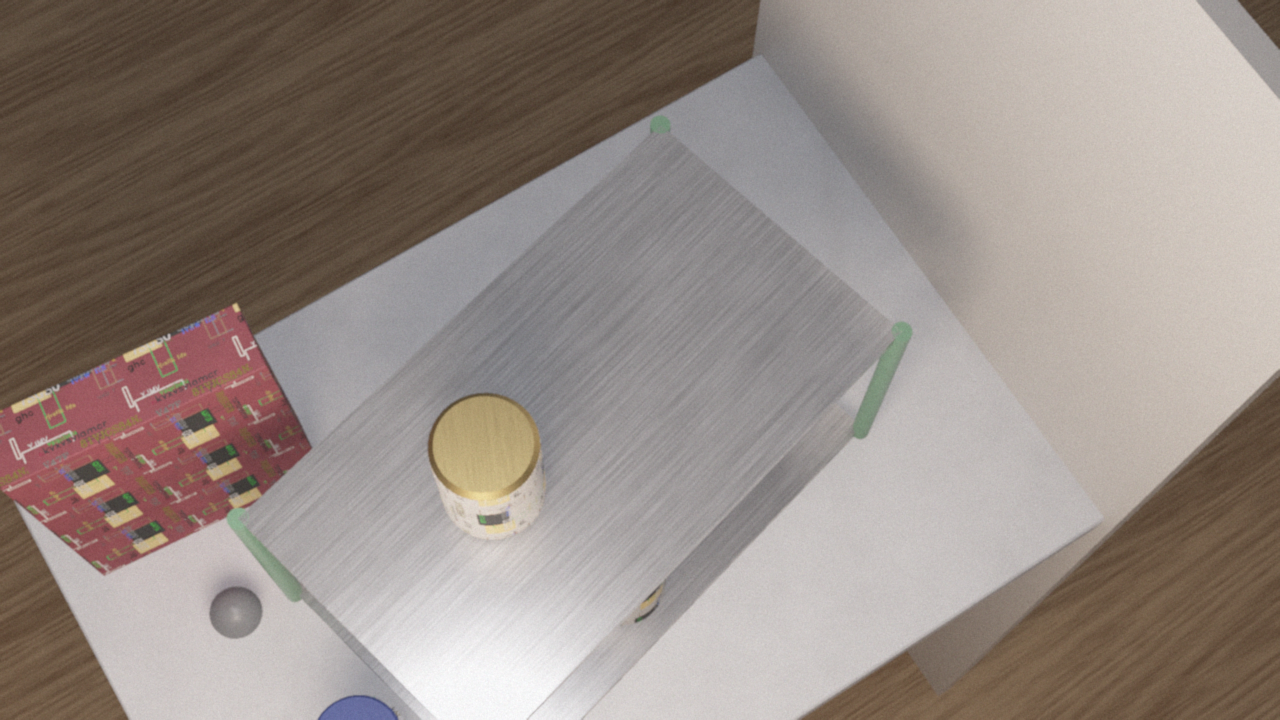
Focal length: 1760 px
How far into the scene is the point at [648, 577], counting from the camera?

The camera is 1.23 m from the point at [648, 577].

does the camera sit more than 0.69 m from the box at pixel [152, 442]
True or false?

true

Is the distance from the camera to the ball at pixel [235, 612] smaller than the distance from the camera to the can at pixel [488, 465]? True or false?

false

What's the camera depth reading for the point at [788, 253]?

Roughly 1.32 m.

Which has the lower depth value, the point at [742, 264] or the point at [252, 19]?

The point at [742, 264], it seems.

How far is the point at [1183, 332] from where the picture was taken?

Looks like 1.21 m.

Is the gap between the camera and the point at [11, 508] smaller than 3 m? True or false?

true

